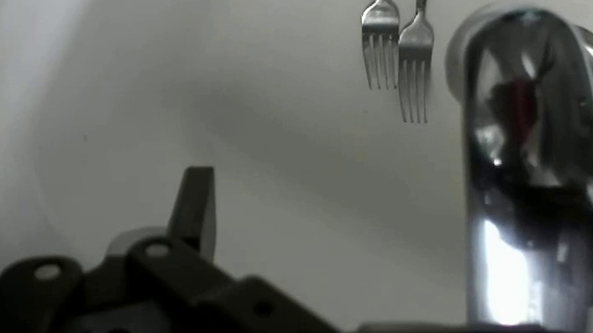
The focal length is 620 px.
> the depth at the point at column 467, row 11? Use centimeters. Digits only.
46
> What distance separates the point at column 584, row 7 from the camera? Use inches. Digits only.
18
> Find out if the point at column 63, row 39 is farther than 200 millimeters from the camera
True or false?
True.
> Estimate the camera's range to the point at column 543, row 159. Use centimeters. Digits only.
13
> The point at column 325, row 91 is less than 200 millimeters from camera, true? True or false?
False.
